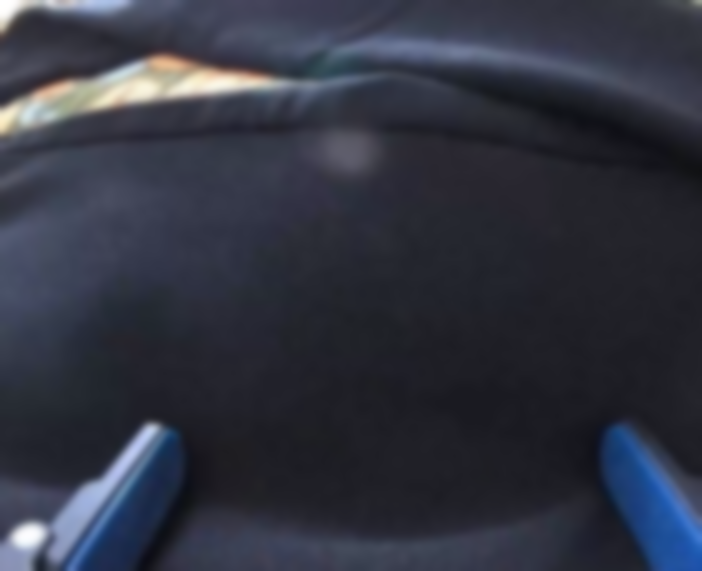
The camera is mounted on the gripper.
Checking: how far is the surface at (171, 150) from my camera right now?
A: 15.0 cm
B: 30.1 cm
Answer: A
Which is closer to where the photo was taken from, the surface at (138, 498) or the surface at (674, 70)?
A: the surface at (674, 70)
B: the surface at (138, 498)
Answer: B
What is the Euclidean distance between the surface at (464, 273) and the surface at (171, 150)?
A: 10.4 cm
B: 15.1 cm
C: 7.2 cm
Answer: A
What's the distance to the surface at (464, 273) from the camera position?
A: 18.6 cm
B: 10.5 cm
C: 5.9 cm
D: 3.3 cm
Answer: B
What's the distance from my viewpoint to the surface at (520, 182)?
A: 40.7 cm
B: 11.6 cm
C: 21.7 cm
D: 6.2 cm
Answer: B
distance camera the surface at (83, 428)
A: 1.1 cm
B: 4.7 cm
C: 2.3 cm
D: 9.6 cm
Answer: D
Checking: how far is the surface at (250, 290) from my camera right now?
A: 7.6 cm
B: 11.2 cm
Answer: B
